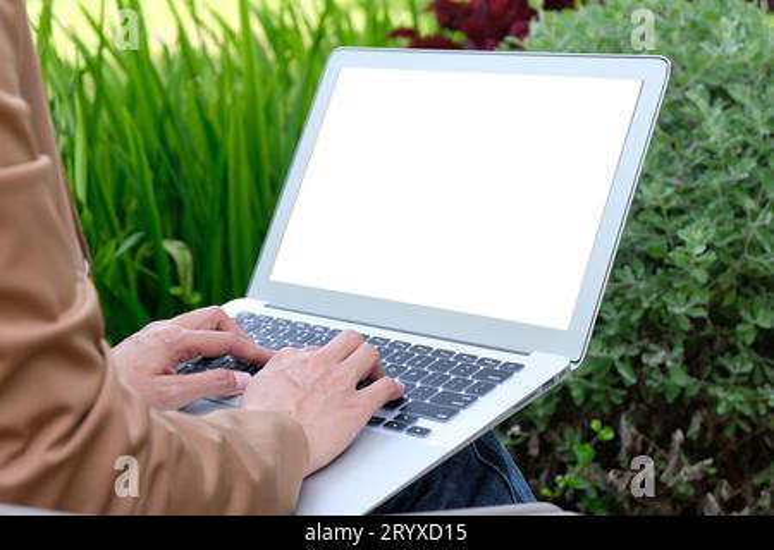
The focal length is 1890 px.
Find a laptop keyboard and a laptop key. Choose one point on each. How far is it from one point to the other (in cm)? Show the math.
Laptop keyboard: pixel (401, 363), depth ≈ 132.1 cm
Laptop key: pixel (430, 411), depth ≈ 121.5 cm
Offset in the image plane ≈ 3.2 cm
Depth offset = 132.1 - 121.5 = 10.6 cm
Total distance = √(offset in the image plane² + depth offset²) = √(3.2² + 10.6²) = 11.1 cm
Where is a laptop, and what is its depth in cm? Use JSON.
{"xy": [451, 238], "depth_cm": 139.9}
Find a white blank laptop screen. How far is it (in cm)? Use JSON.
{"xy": [460, 189], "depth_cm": 140.4}
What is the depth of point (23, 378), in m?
0.972
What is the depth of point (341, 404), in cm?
116.3
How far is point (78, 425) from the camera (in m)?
0.983
